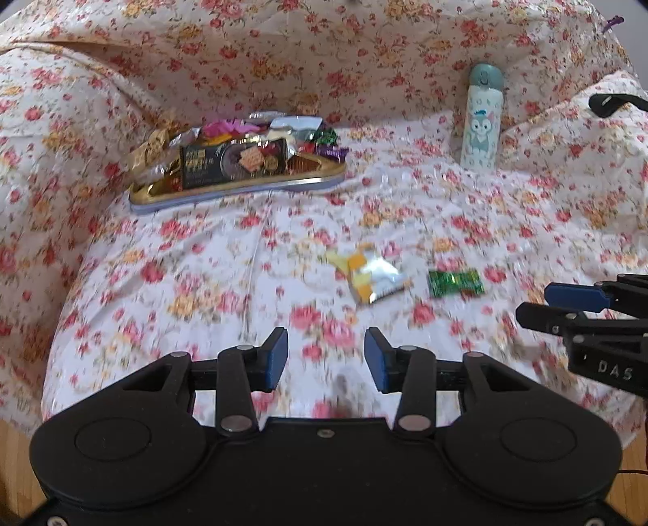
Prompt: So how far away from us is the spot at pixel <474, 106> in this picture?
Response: The spot at pixel <474, 106> sits about 41.4 cm away.

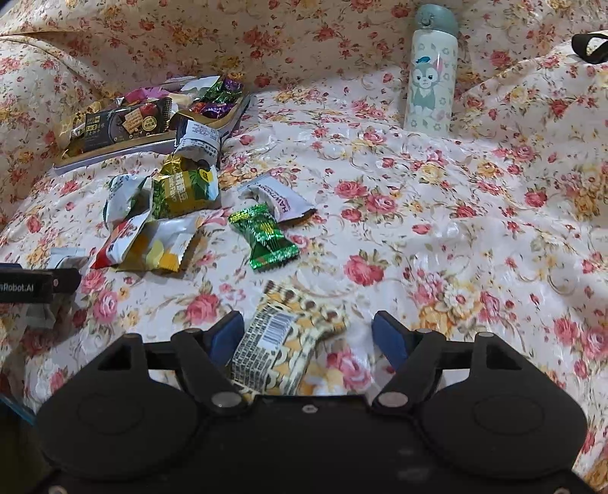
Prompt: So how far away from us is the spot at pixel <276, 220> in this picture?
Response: The spot at pixel <276, 220> sits about 21.2 cm away.

